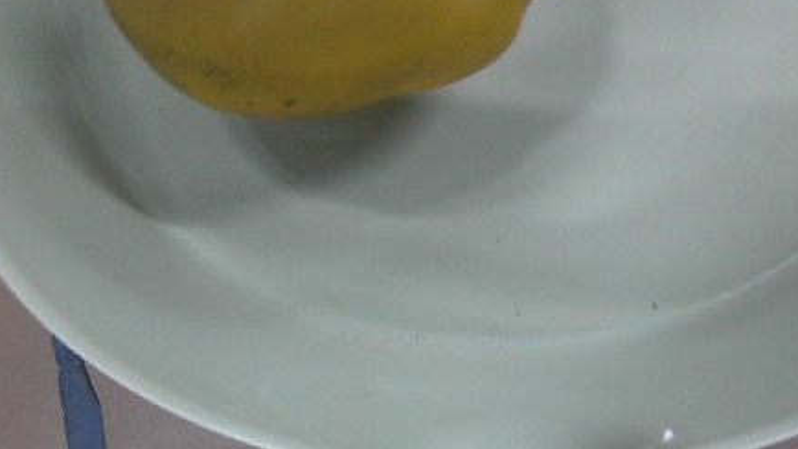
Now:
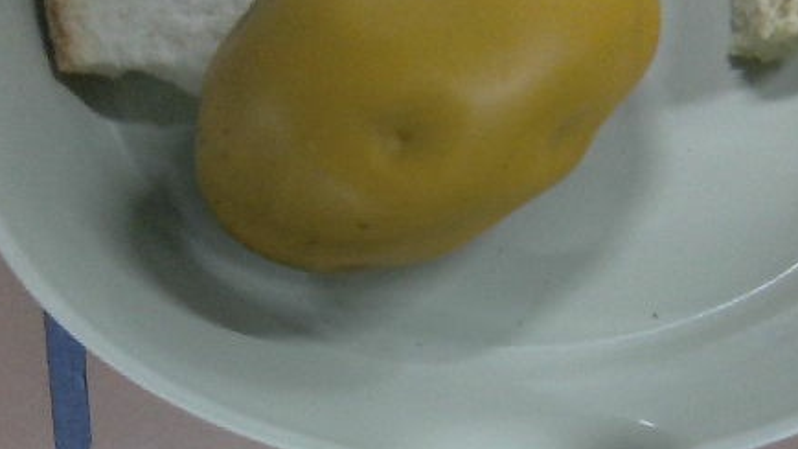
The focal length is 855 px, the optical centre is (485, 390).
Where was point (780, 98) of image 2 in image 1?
out of view
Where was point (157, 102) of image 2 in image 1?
out of view
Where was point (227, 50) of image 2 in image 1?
out of view
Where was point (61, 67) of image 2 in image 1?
out of view
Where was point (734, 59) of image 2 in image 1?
out of view
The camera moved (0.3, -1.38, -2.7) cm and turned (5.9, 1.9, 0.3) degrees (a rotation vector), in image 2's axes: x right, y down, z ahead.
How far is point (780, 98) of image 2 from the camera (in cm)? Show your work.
Same point in image 1: out of view, so can't triangulate
Estimated depth ≈ 19.1 cm
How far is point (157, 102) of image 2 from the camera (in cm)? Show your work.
Same point in image 1: out of view, so can't triangulate
Estimated depth ≈ 18.5 cm
